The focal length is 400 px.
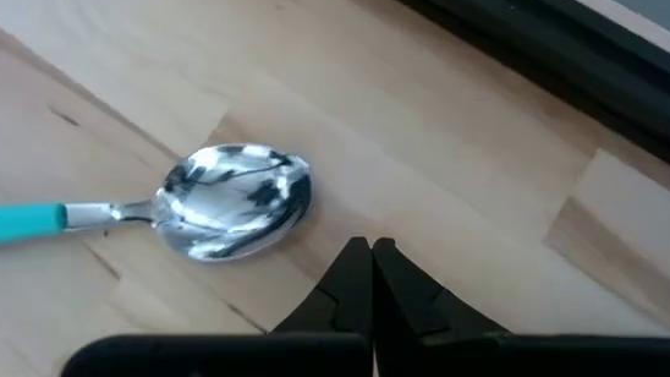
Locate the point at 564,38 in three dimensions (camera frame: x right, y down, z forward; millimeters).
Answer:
(80, -52, 139)

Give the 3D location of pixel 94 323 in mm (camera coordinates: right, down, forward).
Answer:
(-87, 49, 140)

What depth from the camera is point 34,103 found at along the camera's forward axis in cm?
15.7

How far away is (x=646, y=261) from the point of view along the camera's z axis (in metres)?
0.138

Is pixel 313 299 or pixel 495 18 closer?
pixel 313 299

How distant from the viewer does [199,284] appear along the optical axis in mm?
141

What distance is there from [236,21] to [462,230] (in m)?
0.121

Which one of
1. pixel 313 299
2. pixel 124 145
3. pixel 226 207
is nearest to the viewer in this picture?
pixel 313 299

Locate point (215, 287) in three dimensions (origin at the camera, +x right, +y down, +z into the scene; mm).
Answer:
(-43, 35, 141)

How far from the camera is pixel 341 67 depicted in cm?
15.5

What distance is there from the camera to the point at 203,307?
140 mm

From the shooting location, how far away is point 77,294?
142 millimetres

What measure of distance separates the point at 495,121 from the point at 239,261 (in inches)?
4.25

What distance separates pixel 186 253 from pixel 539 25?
14.7cm

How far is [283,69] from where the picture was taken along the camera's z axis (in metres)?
0.156

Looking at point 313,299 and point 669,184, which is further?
point 669,184

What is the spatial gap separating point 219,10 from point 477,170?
121 millimetres

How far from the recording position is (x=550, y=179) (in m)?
0.144

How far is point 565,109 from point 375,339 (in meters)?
0.117

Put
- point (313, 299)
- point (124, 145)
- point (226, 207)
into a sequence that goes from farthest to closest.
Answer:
1. point (124, 145)
2. point (226, 207)
3. point (313, 299)

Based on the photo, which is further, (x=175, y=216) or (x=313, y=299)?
(x=175, y=216)

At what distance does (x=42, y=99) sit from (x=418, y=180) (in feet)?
0.506

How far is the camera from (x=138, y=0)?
16.4cm
